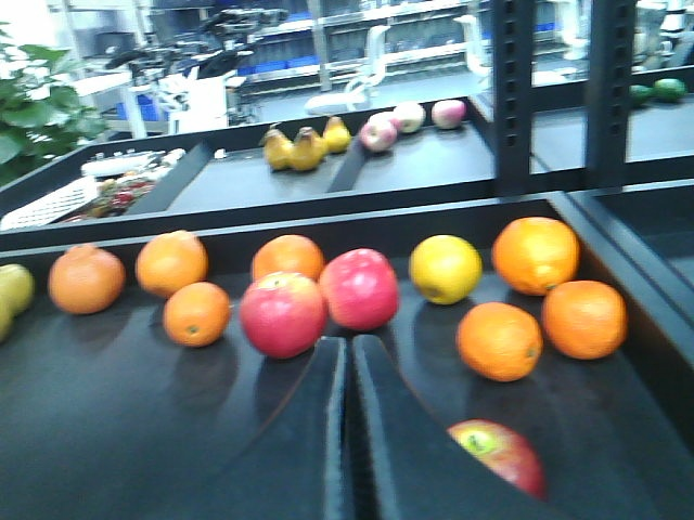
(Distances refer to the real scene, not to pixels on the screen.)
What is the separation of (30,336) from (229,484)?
799 mm

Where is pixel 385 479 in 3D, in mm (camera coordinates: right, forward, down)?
(5, 67, 29)

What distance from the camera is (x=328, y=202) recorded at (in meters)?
0.887

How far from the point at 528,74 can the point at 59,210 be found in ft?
3.194

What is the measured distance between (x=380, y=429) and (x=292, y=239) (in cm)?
62.7

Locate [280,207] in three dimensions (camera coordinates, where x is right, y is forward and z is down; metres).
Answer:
(-0.107, 0.898, -0.061)

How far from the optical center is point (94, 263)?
0.757 metres

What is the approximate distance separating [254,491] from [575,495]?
1.336 feet

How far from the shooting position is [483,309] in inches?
20.31

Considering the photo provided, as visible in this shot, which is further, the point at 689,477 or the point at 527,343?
the point at 527,343

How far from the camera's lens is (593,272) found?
23.39 inches

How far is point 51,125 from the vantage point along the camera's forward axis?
91.66 inches

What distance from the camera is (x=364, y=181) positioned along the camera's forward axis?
3.824 ft

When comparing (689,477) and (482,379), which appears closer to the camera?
(689,477)

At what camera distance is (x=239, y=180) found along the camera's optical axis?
51.37 inches

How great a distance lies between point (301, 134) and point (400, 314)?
0.730 meters

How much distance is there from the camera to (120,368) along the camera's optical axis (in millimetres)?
635

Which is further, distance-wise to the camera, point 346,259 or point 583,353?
point 346,259

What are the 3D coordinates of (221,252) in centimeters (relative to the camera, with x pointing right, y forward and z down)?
(-18.6, 81.9, 1.4)

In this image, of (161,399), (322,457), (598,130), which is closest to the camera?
(322,457)

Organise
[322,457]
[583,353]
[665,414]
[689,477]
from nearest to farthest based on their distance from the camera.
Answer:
[322,457] < [689,477] < [665,414] < [583,353]

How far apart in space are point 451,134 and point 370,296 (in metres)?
0.928

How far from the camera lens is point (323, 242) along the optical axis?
2.633ft
